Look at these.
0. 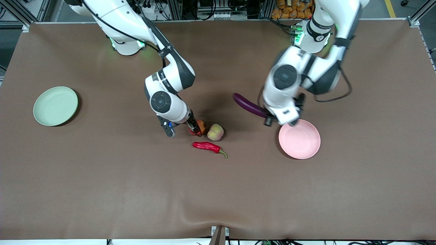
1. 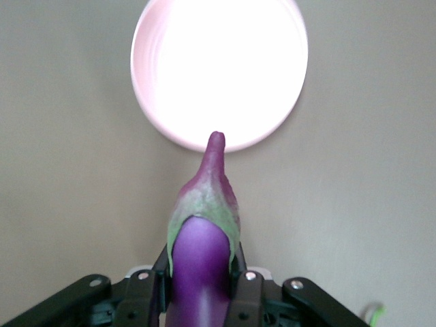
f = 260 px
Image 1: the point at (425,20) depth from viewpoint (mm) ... 290
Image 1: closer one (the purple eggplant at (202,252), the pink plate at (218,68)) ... purple eggplant
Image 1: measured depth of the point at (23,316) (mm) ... 90
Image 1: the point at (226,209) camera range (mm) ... 128
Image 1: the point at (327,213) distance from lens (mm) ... 321
